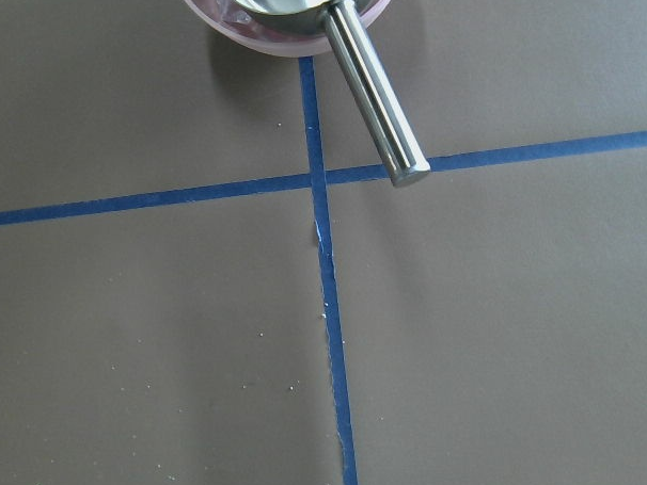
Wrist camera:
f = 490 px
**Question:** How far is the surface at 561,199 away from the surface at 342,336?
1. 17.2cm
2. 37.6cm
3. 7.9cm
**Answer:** 1. 17.2cm

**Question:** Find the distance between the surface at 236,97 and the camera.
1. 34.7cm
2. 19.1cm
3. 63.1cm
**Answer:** 1. 34.7cm

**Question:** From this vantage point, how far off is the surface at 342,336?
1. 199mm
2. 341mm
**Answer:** 2. 341mm

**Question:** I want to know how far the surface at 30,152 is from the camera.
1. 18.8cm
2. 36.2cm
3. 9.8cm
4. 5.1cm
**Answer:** 2. 36.2cm

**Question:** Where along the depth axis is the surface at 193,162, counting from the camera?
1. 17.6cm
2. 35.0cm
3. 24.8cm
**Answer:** 2. 35.0cm

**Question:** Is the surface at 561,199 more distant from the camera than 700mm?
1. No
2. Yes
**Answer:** 1. No

